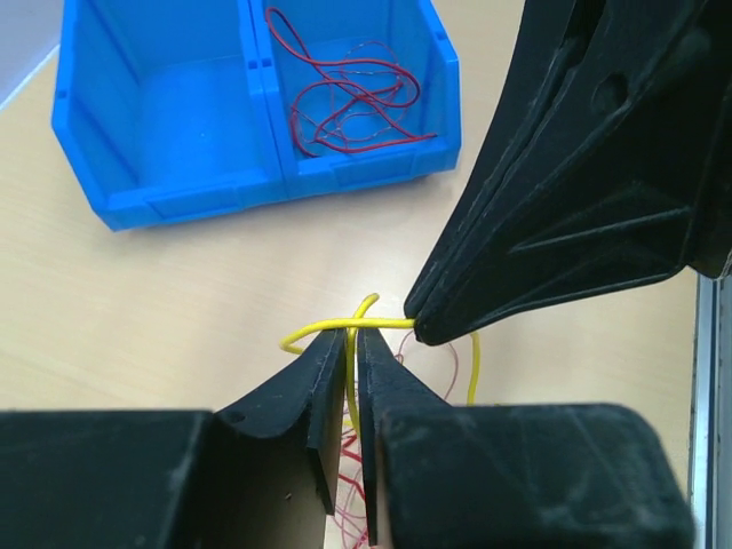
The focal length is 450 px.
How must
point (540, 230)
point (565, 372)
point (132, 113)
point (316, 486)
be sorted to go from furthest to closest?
point (132, 113) → point (565, 372) → point (540, 230) → point (316, 486)

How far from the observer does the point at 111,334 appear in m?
0.362

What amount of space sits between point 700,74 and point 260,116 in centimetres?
29.6

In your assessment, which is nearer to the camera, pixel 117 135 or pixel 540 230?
pixel 540 230

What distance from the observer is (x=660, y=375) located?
349 millimetres

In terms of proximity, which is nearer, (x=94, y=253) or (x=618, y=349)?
(x=618, y=349)

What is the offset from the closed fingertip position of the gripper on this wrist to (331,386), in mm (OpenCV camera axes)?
(-3, 9, -42)

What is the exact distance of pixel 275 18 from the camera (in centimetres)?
46.6

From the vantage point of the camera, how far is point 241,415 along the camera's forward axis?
0.242 ft

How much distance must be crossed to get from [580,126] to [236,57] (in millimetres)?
488

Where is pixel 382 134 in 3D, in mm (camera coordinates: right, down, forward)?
(13, -146, 446)

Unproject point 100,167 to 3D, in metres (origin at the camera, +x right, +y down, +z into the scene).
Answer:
(-0.211, -0.089, 0.348)

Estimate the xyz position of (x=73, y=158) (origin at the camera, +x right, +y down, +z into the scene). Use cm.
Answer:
(-21.6, -9.0, 32.4)

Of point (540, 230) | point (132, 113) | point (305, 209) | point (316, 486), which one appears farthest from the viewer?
point (132, 113)

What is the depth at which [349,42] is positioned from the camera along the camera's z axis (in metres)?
0.503

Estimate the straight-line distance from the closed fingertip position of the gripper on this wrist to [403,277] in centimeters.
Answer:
23.8

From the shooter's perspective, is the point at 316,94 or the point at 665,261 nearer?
the point at 665,261

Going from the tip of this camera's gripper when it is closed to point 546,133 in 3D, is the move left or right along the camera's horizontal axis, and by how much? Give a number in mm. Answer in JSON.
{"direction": "right", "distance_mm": 47}

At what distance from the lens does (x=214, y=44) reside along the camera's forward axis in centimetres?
47.7

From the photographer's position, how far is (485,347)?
1.177 ft

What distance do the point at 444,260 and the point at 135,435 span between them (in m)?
0.101

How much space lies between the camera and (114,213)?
1.160 ft

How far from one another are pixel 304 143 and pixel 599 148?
1.230ft

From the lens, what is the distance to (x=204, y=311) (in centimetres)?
37.1

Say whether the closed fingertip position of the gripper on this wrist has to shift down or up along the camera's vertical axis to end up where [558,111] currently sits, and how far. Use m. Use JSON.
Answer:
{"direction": "up", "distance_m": 0.054}

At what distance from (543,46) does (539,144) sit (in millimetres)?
23

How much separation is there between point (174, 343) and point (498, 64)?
44.1cm
